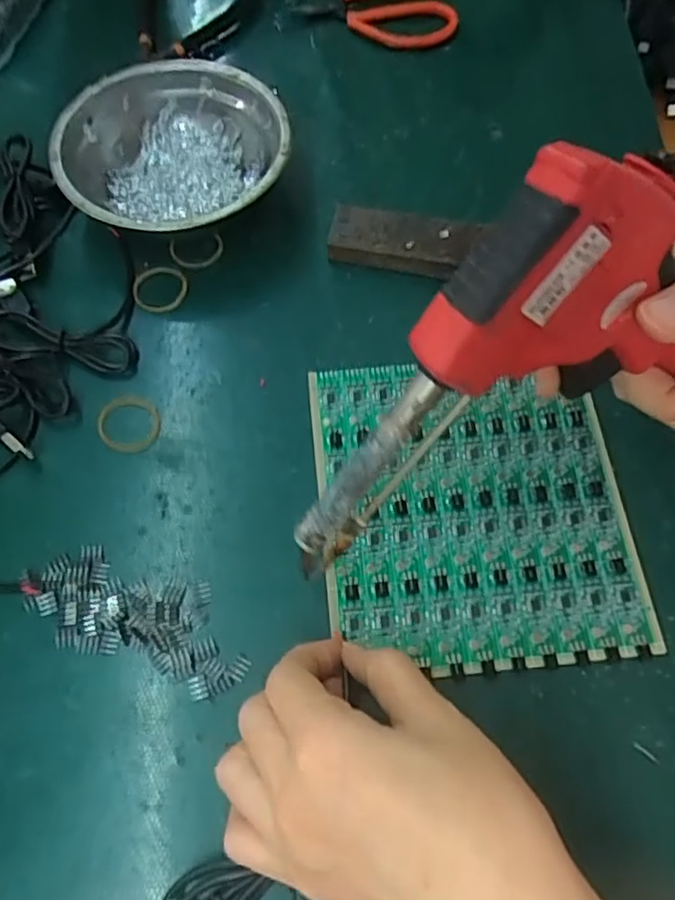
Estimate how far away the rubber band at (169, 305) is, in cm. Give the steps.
Endpoints: (132, 290), (188, 290)
Real size ≈ 3.1 cm
Size in the image = 188 − 132 = 56 px
Focal length ≈ 640 px
Distance = focal length × real size / size in the image = 640 × 3.1 / 56 = 35.4 cm
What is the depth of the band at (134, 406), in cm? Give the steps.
Endpoints: (97, 424), (161, 424)
Real size ≈ 3.2 cm
Size in the image = 161 − 97 = 64 px
Distance = focal length × real size / size in the image = 640 × 3.2 / 64 = 32.0 cm
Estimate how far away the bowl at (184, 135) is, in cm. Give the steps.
Endpoints: (48, 145), (290, 145)
Real size ≈ 13.9 cm
Size in the image = 290 − 48 = 242 px
Distance = focal length × real size / size in the image = 640 × 13.9 / 242 = 36.8 cm
